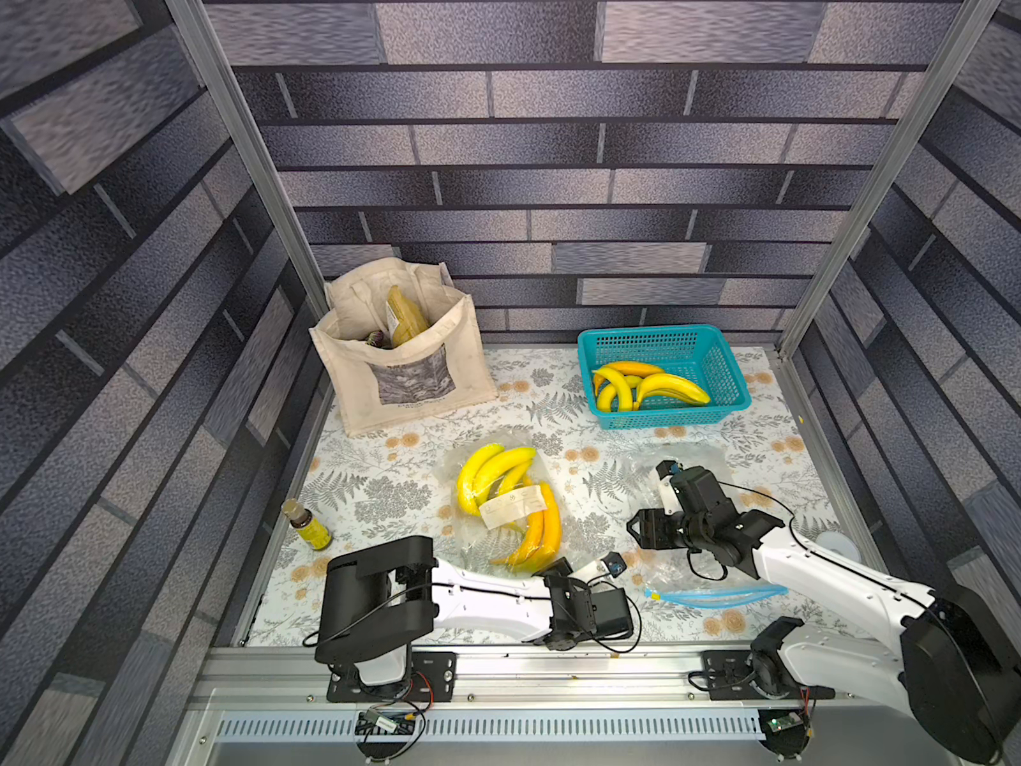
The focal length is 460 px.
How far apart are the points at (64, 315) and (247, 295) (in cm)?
35.7
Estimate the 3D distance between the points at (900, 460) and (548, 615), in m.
0.751
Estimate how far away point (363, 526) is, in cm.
92.7
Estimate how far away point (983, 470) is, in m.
0.709
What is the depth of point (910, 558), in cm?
85.3
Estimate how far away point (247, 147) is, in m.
0.842
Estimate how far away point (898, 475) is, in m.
0.878
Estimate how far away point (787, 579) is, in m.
0.568
